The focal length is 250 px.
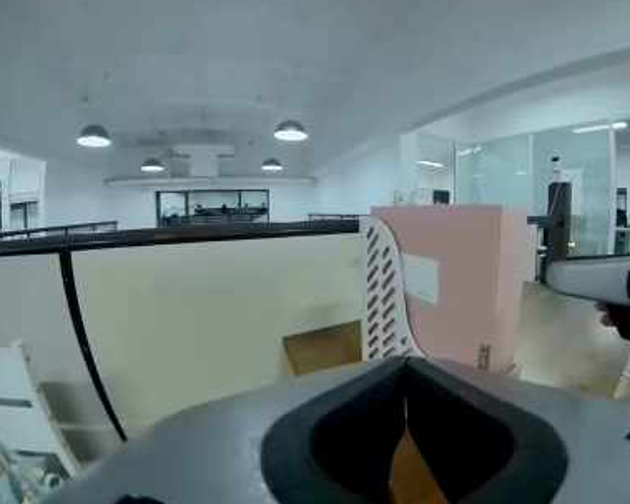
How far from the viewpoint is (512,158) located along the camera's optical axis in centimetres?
288.9

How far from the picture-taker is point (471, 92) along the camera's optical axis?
1753 mm

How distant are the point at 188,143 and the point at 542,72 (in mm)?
6081

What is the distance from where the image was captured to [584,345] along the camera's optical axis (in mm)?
343

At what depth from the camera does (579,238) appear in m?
2.162

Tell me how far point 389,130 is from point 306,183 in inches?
100.44

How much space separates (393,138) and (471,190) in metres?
1.782

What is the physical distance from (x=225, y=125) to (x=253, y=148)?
3.228ft

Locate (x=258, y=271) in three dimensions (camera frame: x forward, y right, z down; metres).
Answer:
(0.616, -0.134, 0.047)

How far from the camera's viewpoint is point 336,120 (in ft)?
14.560

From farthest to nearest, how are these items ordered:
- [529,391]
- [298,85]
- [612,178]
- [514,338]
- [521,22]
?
[298,85], [612,178], [521,22], [514,338], [529,391]

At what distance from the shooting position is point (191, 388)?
1.966ft

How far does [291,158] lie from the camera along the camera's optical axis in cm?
525.9

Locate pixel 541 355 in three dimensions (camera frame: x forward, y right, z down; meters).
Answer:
(0.373, 0.465, 0.240)

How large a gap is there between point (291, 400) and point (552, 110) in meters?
4.252

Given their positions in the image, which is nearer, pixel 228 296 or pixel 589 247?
pixel 228 296

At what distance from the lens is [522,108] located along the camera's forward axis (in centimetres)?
248.5

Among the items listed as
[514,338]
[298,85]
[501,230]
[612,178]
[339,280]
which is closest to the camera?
[501,230]

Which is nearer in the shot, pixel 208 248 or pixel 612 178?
pixel 208 248

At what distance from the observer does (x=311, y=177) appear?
208.38 inches

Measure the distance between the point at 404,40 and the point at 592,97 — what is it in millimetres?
2648

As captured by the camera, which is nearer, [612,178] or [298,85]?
[612,178]

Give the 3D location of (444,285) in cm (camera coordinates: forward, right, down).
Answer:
(24.7, 13.9, 3.9)
